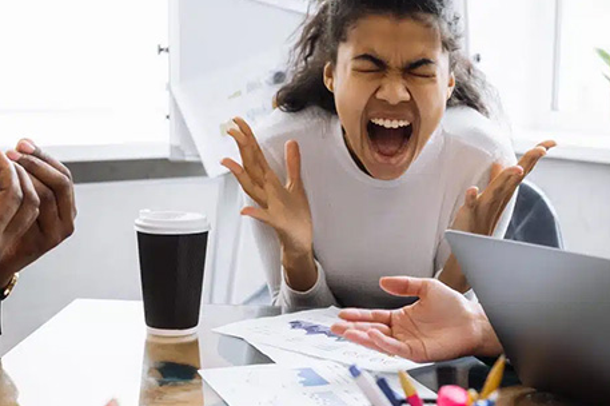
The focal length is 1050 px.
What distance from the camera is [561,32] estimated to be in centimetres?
347

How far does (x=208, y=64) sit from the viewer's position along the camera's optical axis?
2.69m

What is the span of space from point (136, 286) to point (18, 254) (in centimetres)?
145

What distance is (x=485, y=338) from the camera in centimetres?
128

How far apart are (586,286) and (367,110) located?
967 mm

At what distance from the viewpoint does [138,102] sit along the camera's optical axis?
3123 mm

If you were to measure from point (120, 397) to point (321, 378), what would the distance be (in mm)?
221

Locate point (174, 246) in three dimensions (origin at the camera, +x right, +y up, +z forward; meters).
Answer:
(-0.17, -0.06, 1.37)

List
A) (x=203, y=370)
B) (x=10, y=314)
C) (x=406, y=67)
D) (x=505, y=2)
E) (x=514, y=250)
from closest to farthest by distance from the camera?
(x=514, y=250)
(x=203, y=370)
(x=406, y=67)
(x=10, y=314)
(x=505, y=2)

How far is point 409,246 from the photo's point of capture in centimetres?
198

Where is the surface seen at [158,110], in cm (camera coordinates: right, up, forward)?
(-43, 27, 312)

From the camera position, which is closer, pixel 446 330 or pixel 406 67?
pixel 446 330

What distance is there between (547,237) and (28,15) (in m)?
1.74

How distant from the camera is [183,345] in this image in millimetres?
1361

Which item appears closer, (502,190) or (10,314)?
(502,190)

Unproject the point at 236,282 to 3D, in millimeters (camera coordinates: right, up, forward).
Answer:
(-196, -231, 3063)

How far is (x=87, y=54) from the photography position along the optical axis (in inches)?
121

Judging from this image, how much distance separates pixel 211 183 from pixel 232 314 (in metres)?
1.52

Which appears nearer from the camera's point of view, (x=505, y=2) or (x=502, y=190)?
(x=502, y=190)

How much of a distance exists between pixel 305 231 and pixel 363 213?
26cm

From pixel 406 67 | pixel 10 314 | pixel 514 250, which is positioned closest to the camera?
pixel 514 250

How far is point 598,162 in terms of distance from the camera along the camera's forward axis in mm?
2982

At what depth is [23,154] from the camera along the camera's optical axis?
1.50 metres
